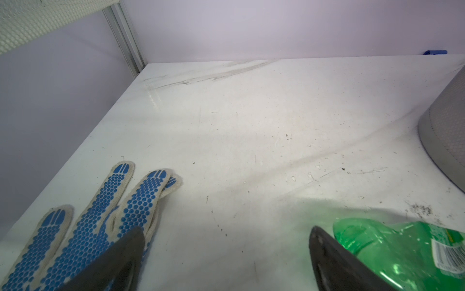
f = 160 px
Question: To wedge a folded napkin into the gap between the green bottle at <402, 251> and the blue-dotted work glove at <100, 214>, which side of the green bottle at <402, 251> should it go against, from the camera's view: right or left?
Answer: left

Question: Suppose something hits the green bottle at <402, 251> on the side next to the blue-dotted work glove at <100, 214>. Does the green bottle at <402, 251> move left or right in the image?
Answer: right

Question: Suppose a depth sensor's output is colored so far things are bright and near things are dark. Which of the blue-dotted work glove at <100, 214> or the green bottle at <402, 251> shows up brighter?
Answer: the blue-dotted work glove

